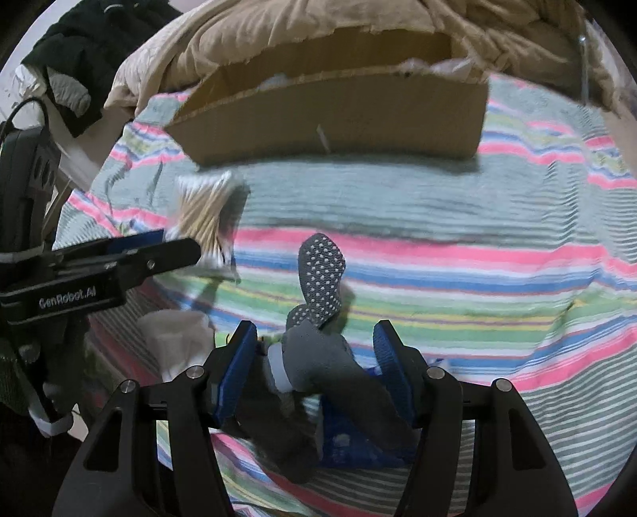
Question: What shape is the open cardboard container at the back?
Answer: A long rectangular box

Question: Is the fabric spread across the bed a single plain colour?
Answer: No, it has stripes in several colours, including pink, blue and green.

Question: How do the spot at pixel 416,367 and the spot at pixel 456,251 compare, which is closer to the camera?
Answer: the spot at pixel 416,367

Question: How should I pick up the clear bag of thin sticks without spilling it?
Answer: Grip it gently around the middle and keep it level in case the bag is open.

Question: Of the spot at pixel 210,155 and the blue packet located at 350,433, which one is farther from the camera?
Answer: the spot at pixel 210,155

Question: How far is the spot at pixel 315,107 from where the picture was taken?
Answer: about 0.131 meters

